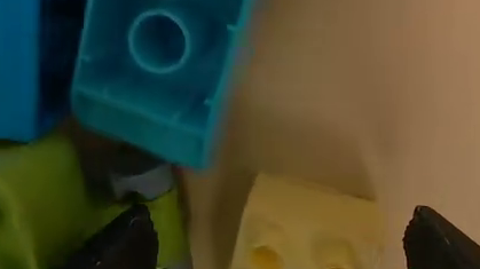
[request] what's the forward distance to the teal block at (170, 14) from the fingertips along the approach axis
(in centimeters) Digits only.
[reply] 1.5
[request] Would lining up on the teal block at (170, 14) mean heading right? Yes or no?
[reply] No
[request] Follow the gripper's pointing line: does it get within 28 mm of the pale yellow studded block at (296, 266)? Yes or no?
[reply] Yes
